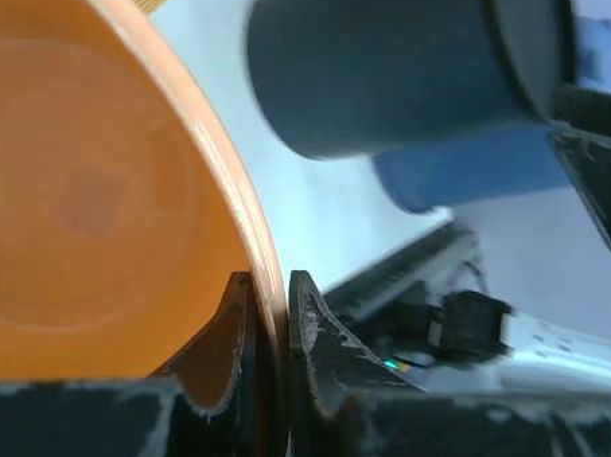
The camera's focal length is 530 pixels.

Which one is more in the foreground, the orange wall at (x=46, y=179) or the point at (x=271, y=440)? The closer one is the point at (x=271, y=440).
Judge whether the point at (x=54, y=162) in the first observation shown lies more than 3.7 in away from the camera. Yes.
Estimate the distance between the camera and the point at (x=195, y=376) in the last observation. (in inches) Approximately 2.9 in.
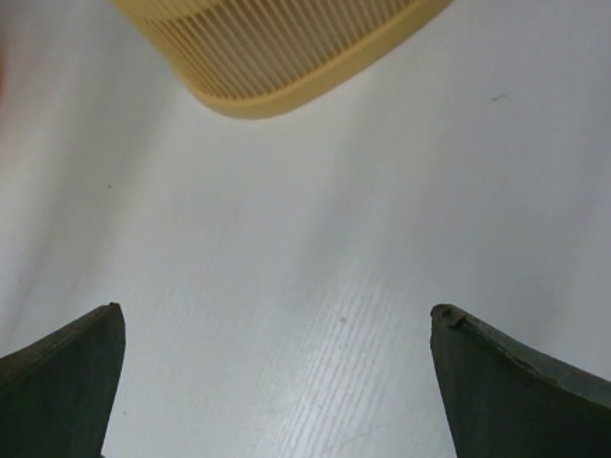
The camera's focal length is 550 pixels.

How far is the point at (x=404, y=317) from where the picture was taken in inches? Estimated at 12.2 in.
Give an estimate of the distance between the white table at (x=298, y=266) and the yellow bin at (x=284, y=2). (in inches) Roughly 6.0 in.
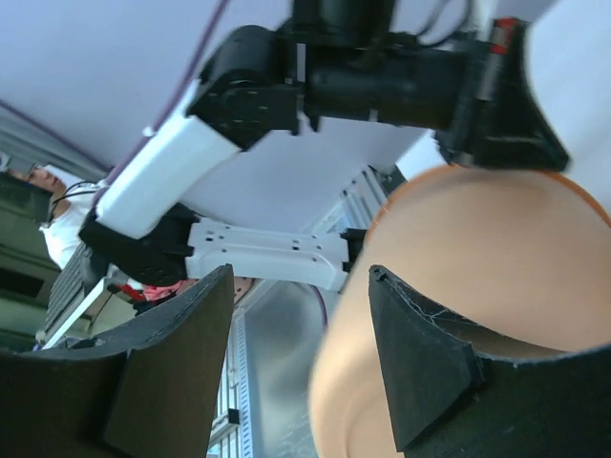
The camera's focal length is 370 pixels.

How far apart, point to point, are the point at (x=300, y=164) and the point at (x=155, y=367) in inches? I'd say 27.5 in.
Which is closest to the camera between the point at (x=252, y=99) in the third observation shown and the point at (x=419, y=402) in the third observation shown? Should be the point at (x=419, y=402) in the third observation shown.
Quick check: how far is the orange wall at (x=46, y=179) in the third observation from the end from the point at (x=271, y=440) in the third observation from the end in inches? roughly 5.0 in
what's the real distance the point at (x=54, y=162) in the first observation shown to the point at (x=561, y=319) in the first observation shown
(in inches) Around 35.1 in, point to point.
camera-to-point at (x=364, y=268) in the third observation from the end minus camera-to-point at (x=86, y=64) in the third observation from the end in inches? Roughly 20.4 in farther from the camera.
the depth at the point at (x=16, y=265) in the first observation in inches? I'd say 7.3 in.
